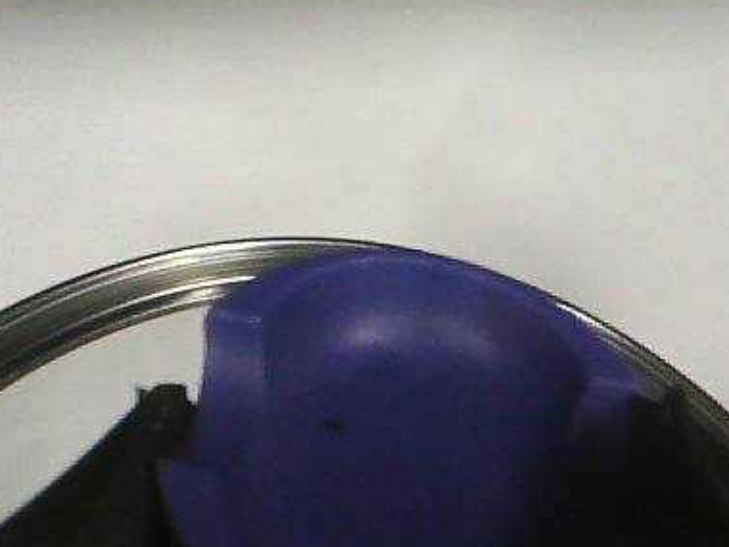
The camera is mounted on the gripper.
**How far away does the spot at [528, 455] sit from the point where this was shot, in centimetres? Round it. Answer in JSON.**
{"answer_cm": 12}

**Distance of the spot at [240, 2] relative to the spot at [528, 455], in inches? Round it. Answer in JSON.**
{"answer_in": 8}

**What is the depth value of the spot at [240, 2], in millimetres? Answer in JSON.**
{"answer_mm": 293}

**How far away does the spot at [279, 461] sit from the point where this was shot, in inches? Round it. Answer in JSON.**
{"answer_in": 5}

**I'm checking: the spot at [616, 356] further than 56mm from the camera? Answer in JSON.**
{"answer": true}

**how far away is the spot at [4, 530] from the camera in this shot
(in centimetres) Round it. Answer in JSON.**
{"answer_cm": 8}

